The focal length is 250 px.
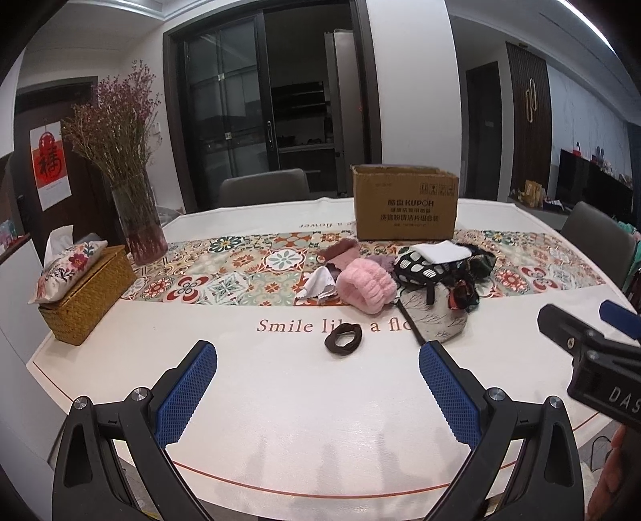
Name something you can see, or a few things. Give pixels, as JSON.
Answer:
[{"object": "brown hair tie", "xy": [343, 339]}]

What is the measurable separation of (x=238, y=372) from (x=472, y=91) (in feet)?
13.971

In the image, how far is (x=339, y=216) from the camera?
2.303ft

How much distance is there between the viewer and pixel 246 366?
0.931ft

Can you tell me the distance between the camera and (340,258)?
43.4 centimetres

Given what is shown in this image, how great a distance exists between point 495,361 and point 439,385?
24.5 centimetres

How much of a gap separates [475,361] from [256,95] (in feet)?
6.230

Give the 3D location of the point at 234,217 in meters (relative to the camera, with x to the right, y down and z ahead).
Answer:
(-0.290, -0.193, 0.807)

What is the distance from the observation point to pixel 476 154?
2869 mm

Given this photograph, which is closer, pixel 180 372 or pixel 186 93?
pixel 180 372

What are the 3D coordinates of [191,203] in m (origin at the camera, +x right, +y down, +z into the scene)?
(-1.059, -0.578, 1.817)

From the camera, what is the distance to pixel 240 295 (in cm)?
41.3

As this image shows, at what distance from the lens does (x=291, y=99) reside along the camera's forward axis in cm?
295.1

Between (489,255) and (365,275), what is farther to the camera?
(489,255)

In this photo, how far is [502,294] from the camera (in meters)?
0.342

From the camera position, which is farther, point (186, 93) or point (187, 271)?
point (186, 93)

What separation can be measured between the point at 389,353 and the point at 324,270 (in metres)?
0.173

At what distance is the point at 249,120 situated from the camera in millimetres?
1496
